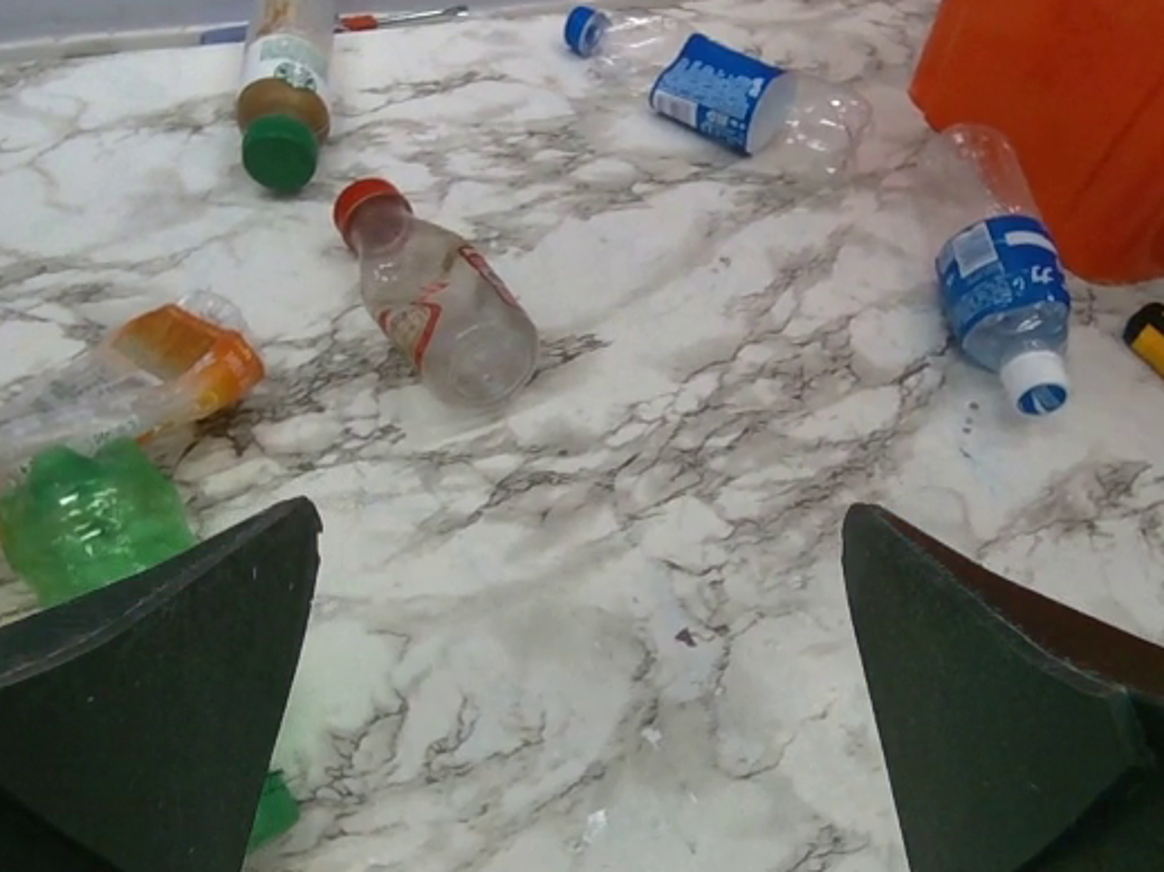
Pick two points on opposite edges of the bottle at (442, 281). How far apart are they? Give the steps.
Actual size ≈ 5.7 cm
Edge pixels: (383, 328), (478, 253)
Size in the image = sqrt((478 - 383)^2 + (328 - 253)^2) = 121 px
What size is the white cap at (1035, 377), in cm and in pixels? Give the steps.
Actual size ≈ 3.3 cm
Edge pixels: (1035, 350), (1035, 413)
Size in the image = 413 - 350 = 63 px
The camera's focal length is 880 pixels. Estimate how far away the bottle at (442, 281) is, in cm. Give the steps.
Depth = focal length * actual size / size in the image = 880 * 5.7 / 121 = 41.5 cm
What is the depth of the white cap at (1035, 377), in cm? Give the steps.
Depth = focal length * actual size / size in the image = 880 * 3.3 / 63 = 46.1 cm
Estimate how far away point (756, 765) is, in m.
0.354
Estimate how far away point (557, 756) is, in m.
0.345
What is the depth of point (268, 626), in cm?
12.7
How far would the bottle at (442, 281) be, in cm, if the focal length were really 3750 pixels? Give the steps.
Depth = focal length * actual size / size in the image = 3750 * 5.7 / 121 = 176.7 cm
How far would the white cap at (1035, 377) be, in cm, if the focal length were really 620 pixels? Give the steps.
Depth = focal length * actual size / size in the image = 620 * 3.3 / 63 = 32.5 cm
